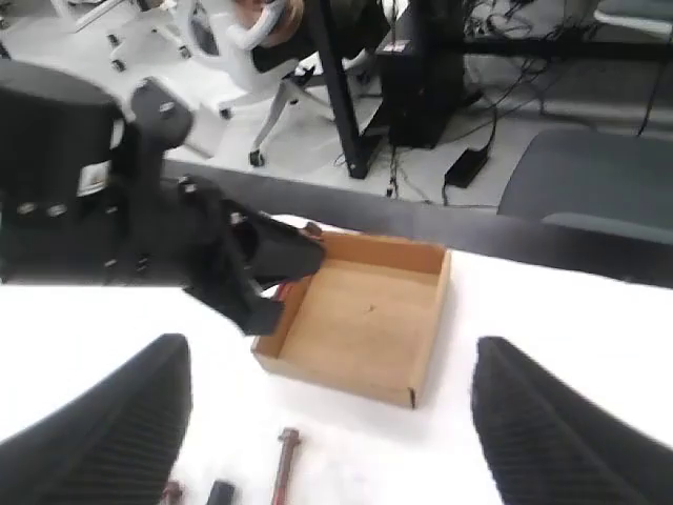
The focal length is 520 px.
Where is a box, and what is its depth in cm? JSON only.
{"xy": [337, 379], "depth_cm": 44.8}
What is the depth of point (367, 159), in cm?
177.6
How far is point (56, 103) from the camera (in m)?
0.210
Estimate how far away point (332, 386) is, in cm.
46.6
